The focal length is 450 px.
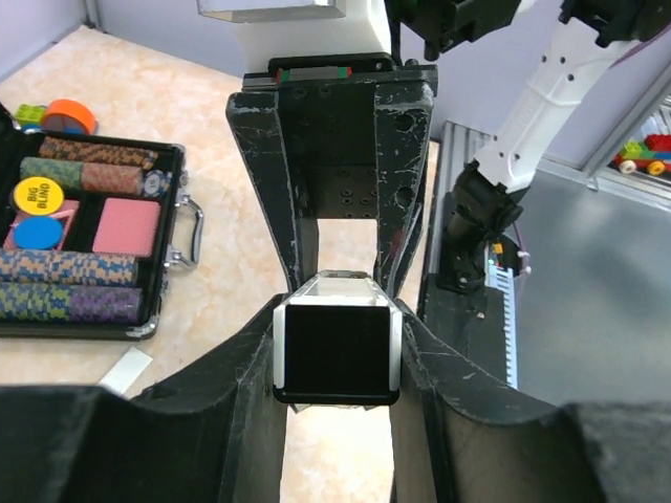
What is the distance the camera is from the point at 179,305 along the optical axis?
0.536m

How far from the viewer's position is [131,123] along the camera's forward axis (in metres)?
0.710

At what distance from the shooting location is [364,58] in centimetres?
17.5

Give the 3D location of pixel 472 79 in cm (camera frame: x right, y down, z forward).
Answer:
(25.0, -31.5, 82.3)

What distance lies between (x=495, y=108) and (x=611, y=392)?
0.532 metres

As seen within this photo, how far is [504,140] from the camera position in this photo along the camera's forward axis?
1.754 feet

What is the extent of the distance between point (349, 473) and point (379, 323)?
0.418 meters

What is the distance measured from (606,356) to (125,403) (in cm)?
71.2

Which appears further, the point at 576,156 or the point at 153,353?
the point at 576,156

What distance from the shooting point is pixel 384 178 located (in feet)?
0.612

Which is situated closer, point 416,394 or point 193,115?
point 416,394

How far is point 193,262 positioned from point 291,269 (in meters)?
0.392

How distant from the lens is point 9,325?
44.6 centimetres

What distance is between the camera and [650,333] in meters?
0.666

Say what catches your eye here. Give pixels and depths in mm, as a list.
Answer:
- dark square (336,351): 102 mm

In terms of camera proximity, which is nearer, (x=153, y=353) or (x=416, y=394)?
(x=416, y=394)

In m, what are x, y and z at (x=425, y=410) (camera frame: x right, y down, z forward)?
(0.016, 0.028, 0.079)

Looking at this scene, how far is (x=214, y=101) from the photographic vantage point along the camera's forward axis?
0.787 meters
